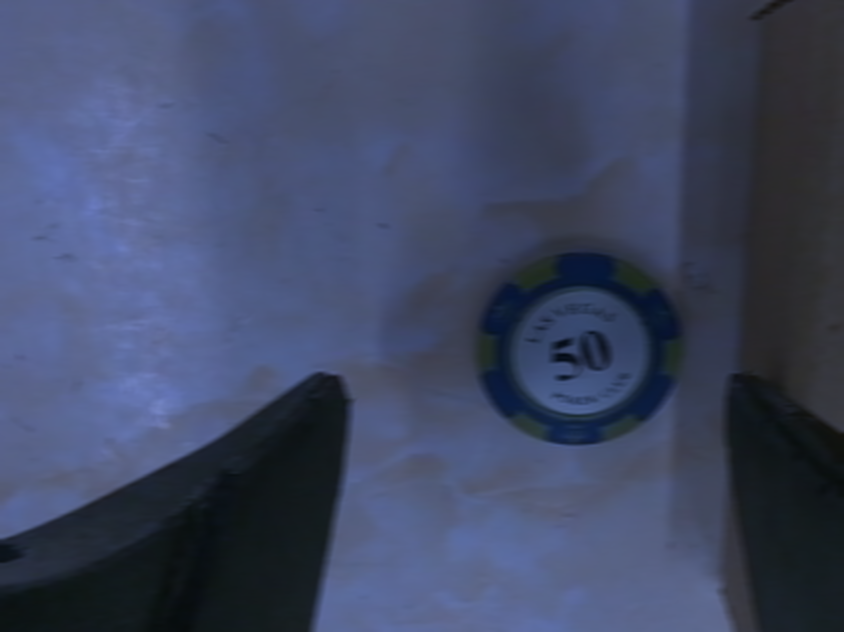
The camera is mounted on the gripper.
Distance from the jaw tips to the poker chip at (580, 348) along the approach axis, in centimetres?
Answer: 1.7 centimeters
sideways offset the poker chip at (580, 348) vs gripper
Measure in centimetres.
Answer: right 0.9 centimeters
